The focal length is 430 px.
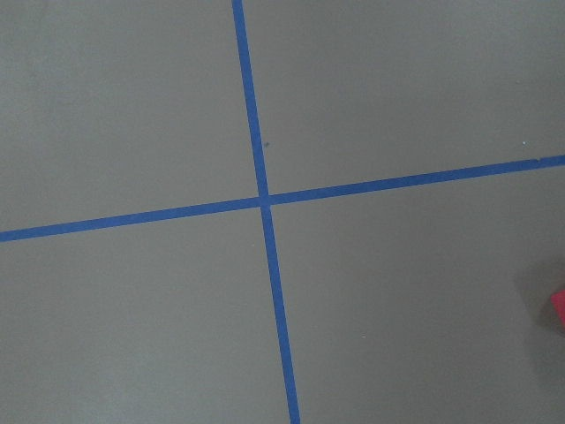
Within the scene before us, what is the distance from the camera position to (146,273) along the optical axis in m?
0.399

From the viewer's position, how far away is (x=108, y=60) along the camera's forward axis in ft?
1.310

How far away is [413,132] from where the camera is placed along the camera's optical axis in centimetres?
39.2

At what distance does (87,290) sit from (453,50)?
40.3 cm

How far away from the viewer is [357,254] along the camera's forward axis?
0.394m

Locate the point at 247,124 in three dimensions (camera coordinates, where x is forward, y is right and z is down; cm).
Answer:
(39.5, -6.7, -7.9)

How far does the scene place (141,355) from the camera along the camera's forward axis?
1.311 ft

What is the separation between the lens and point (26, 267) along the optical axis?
40.3 cm

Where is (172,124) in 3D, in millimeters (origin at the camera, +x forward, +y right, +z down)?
(397, -136, -81)

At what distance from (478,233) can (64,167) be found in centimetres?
38.6

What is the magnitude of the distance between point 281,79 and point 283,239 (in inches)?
5.75

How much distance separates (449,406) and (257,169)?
0.279 metres

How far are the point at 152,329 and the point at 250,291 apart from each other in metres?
0.098

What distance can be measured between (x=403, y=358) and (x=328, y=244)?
0.407ft

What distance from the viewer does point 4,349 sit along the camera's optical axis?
1.324 feet

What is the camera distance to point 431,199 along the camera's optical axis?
1.288 feet

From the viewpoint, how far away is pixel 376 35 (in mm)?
393

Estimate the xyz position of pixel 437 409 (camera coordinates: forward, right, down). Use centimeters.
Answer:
(39.3, 10.7, 18.1)
